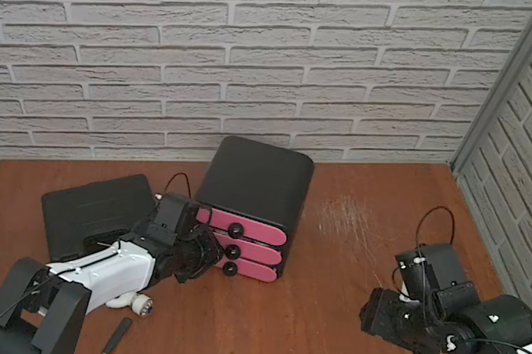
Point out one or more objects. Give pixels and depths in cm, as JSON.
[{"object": "white pipe fitting brass thread", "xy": [142, 304], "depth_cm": 94.8}, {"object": "black plastic tool case", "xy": [84, 209], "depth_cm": 107.0}]
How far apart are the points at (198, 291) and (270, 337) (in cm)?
16.6
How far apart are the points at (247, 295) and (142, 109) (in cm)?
48.0
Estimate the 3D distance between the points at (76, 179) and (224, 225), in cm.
45.5
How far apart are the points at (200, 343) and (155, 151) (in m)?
0.510
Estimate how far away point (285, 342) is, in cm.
94.1
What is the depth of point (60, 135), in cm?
121.2
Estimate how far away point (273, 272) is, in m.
0.981
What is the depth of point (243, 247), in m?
0.943
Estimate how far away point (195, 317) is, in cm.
97.6
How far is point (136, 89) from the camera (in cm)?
111.2
